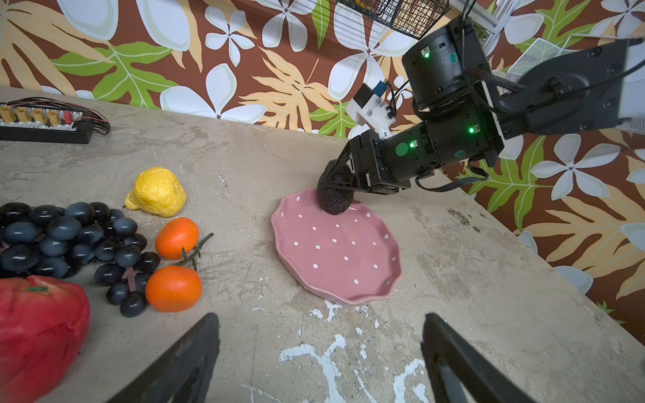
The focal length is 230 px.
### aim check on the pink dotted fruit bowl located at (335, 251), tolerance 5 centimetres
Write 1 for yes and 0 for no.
0

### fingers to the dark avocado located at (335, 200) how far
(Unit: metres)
0.261 metres.

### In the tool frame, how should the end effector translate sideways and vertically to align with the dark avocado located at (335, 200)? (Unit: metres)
Right 0.026 metres, down 0.071 metres.

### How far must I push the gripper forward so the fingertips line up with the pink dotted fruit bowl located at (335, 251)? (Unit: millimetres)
194 millimetres.

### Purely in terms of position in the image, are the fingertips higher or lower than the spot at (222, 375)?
Higher.

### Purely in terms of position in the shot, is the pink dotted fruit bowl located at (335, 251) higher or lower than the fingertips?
Higher.

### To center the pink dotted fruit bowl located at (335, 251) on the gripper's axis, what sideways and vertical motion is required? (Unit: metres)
Right 0.024 metres, down 0.117 metres.

